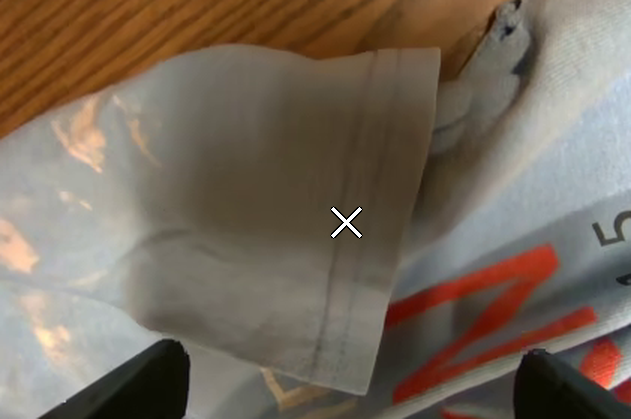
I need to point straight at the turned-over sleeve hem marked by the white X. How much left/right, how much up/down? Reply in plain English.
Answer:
0.00 m to the left and 0.01 m up, then it's aligned.
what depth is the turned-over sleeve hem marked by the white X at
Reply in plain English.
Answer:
Its depth is about 0.13 m.
